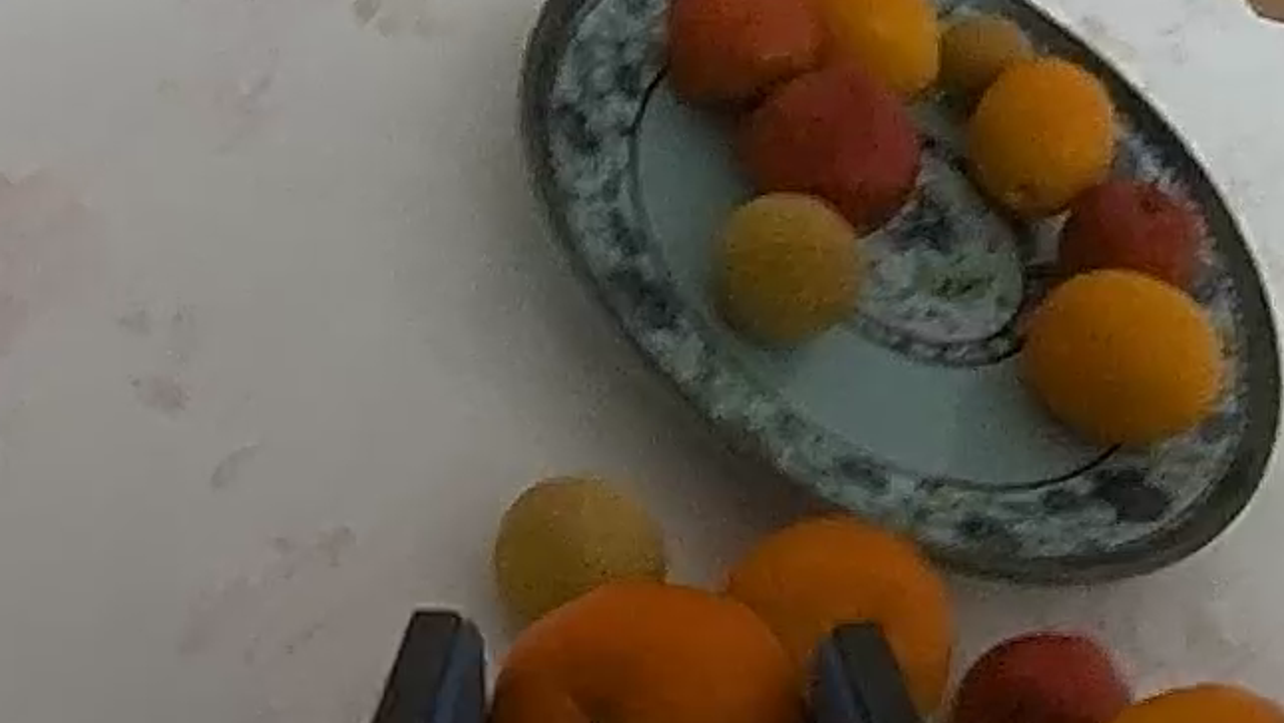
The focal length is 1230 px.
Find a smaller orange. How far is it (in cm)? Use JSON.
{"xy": [825, 572], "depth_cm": 16.6}
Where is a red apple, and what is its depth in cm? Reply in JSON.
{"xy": [1036, 698], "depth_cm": 17.0}
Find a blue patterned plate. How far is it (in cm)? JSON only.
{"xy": [902, 419], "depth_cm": 22.1}
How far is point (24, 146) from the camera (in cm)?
20.0
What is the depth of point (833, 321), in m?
0.214
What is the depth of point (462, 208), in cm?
22.3
